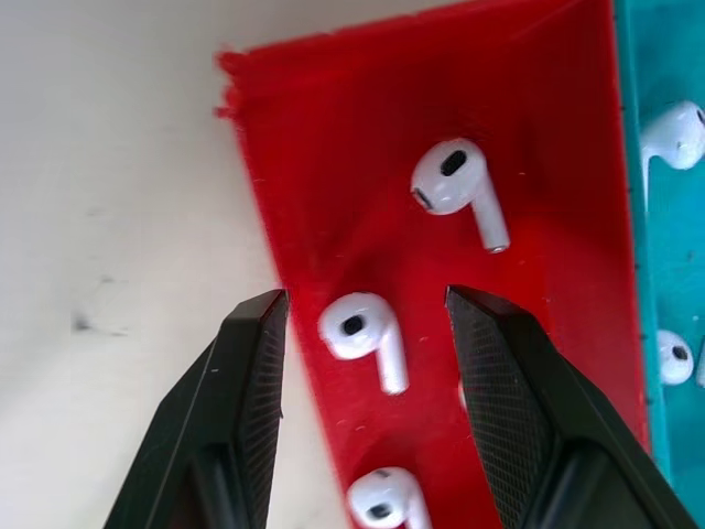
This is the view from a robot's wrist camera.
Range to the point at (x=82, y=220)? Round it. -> The estimated depth of the point at (x=82, y=220) from the camera is 4 inches.
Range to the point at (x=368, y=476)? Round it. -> The estimated depth of the point at (x=368, y=476) from the camera is 5 inches.
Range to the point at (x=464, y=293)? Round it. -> The estimated depth of the point at (x=464, y=293) from the camera is 4 inches.
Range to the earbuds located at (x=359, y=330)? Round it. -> The estimated depth of the earbuds located at (x=359, y=330) from the camera is 4 inches.
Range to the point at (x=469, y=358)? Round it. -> The estimated depth of the point at (x=469, y=358) from the camera is 4 inches.
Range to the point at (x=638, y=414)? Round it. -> The estimated depth of the point at (x=638, y=414) from the camera is 4 inches.
